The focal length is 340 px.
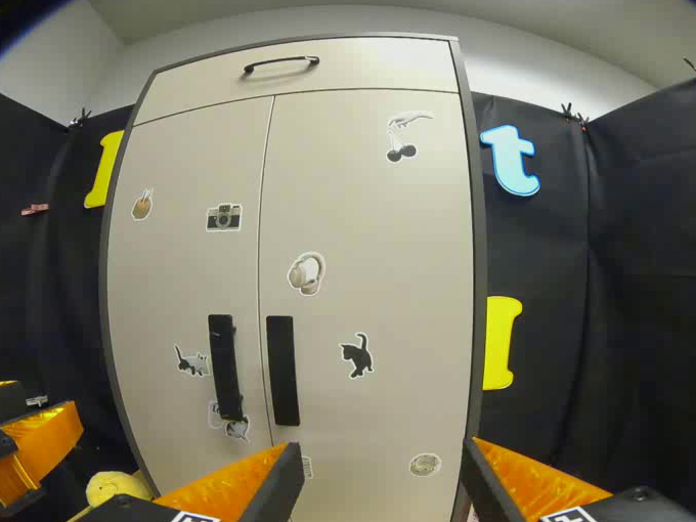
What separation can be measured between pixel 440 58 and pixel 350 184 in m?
0.28

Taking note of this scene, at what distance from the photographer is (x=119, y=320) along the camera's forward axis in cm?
40.7

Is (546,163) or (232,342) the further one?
(546,163)

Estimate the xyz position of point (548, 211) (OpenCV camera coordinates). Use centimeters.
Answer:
(64.9, -20.6, 92.7)

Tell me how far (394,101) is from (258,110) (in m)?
0.19

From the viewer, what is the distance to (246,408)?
15.38 inches

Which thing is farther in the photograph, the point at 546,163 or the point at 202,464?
the point at 546,163

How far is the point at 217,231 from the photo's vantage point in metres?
0.41

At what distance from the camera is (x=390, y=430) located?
36.1 centimetres

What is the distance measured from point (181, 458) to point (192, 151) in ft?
1.81

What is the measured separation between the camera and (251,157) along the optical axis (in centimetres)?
41.2

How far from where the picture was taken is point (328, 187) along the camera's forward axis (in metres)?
0.39

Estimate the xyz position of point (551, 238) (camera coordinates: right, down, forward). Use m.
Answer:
(0.657, -0.100, 0.924)

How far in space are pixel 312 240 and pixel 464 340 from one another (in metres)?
0.23

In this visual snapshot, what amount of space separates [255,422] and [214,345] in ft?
0.45

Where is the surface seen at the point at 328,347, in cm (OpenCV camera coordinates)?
(-2.5, 11.6, 37.5)

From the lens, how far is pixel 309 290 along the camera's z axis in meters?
0.38

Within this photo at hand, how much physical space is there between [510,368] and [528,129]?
95.6 cm

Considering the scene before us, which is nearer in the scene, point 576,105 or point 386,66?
point 386,66

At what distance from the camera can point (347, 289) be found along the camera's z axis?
1.241ft

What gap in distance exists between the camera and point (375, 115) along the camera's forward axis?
400 mm
